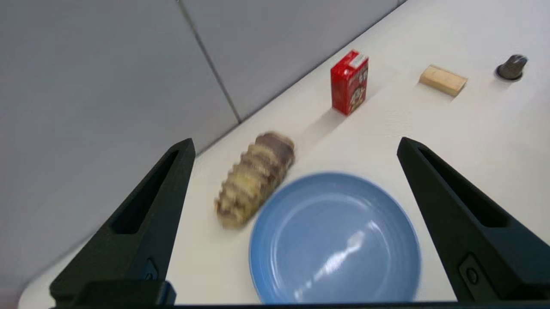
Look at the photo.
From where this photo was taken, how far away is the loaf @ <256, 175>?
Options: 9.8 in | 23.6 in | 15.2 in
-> 15.2 in
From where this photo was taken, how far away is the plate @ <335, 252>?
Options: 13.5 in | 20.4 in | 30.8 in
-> 13.5 in
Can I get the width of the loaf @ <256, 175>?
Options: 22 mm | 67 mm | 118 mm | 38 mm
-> 67 mm
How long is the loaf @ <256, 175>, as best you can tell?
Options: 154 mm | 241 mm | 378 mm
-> 154 mm
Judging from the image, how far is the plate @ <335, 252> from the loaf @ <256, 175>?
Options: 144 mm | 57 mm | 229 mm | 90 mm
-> 144 mm
